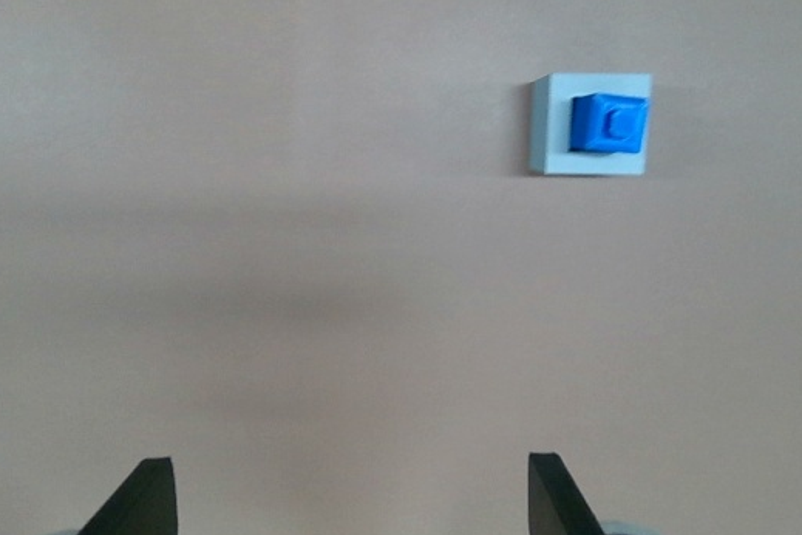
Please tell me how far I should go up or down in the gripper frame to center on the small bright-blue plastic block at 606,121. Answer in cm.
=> up 11.4
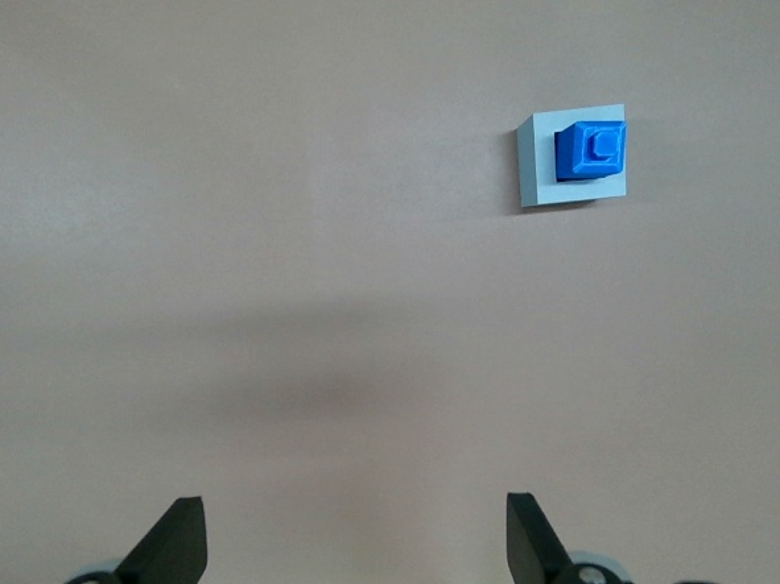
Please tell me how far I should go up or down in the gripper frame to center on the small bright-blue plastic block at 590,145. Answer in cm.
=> up 16.9
